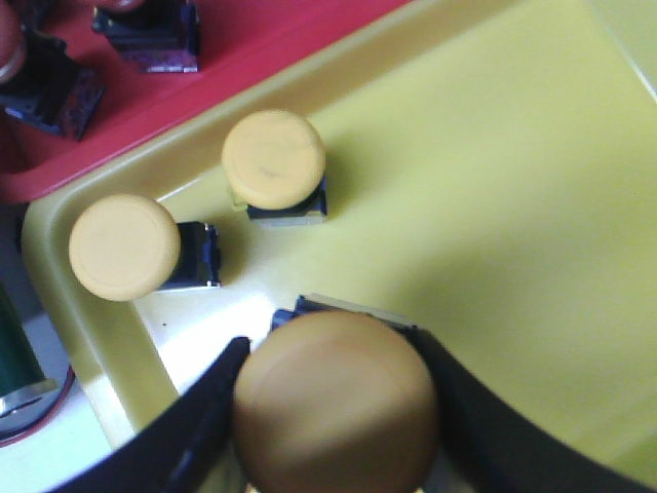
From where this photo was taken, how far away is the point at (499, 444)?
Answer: 0.070 m
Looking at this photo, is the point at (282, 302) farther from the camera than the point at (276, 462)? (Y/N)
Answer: Y
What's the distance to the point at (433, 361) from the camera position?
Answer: 0.096 m
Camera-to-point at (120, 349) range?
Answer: 0.232 m
